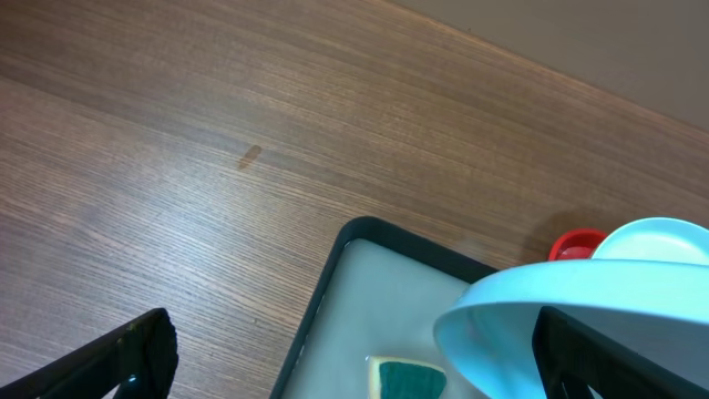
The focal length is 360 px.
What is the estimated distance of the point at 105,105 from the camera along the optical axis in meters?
0.333

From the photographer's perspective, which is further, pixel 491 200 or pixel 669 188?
pixel 669 188

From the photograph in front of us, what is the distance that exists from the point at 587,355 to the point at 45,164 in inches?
15.57

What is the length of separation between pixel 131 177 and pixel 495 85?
0.385 m

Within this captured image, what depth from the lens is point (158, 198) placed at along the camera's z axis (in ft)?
1.013

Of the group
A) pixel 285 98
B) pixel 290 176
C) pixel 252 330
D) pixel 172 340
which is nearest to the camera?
pixel 172 340

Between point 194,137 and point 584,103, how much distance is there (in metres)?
0.431

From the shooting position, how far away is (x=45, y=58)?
342 millimetres

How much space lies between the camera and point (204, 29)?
38.1 cm

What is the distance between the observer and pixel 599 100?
424 mm

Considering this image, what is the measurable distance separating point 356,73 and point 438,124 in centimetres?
10.4

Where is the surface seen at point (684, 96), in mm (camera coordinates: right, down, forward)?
(369, -116, 399)

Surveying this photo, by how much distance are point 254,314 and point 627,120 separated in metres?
0.462

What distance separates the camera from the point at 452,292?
311mm

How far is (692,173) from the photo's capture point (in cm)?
40.4

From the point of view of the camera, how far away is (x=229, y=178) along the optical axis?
0.324 metres

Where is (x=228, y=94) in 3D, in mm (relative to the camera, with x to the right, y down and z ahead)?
(-125, -105, 356)

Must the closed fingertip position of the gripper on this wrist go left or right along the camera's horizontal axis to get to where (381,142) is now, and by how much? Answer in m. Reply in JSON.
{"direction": "right", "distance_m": 0.028}

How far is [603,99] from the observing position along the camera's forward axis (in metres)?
0.425

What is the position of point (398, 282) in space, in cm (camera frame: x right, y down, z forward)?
(3.7, 7.0, 30.8)

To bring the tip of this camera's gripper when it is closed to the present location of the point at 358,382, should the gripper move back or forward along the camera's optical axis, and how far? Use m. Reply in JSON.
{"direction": "forward", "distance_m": 0.181}

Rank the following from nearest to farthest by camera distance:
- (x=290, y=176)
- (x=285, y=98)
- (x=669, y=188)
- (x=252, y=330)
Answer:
1. (x=252, y=330)
2. (x=290, y=176)
3. (x=285, y=98)
4. (x=669, y=188)

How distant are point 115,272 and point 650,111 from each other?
0.589m

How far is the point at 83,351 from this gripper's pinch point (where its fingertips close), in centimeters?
5.8

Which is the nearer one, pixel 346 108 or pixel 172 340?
pixel 172 340

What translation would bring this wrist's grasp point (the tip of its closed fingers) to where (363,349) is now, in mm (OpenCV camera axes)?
(8, 85, 190)

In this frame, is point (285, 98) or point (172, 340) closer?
point (172, 340)
